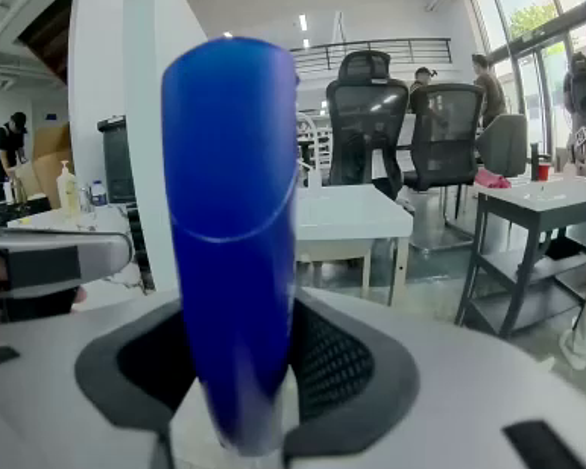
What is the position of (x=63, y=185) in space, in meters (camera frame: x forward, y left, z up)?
(0.863, 1.256, 0.193)

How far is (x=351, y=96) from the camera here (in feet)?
3.387

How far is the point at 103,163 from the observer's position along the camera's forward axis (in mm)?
1263

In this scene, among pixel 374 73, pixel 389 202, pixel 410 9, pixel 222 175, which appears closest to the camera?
pixel 222 175

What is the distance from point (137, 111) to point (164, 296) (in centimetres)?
111.8

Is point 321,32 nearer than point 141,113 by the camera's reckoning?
No

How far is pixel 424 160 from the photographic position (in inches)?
51.82

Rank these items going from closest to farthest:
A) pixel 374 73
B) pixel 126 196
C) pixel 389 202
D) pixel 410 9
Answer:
pixel 389 202 → pixel 374 73 → pixel 126 196 → pixel 410 9

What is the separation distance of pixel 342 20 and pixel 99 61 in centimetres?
573.7

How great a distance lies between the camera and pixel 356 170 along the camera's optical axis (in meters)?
1.287

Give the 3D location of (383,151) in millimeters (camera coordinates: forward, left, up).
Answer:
(1201, -514, 438)

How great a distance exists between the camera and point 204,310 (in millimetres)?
70

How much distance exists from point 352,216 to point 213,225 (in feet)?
2.140

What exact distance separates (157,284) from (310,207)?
950mm

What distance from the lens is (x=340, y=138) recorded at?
1.154 meters

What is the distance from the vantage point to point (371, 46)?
14.875 ft

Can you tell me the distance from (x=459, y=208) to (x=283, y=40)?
18.365 ft

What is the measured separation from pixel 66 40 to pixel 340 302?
147.86 inches

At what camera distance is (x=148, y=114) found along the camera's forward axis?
2.626 ft

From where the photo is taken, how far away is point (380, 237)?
2.043 feet

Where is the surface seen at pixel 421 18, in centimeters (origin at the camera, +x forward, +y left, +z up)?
(402.7, -368.0, 516.8)

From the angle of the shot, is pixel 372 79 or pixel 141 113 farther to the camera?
pixel 372 79

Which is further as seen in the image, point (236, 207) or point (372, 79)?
point (372, 79)
